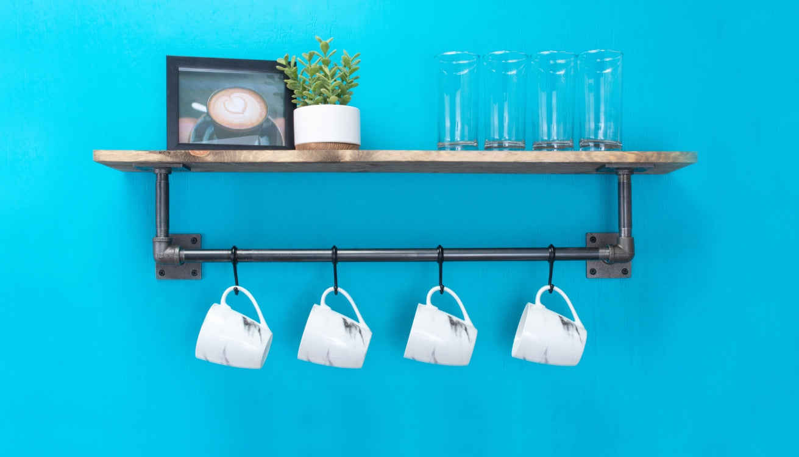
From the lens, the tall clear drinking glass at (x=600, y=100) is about 93.8 cm away.
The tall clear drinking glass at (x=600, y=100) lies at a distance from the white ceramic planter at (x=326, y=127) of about 41.7 cm.
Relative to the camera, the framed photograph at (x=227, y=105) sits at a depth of 94.5 cm.
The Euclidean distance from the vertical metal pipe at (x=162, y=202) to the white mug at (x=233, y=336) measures 23.4 cm.
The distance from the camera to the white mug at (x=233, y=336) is 92.1 cm.
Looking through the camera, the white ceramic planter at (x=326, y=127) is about 89.1 cm away.
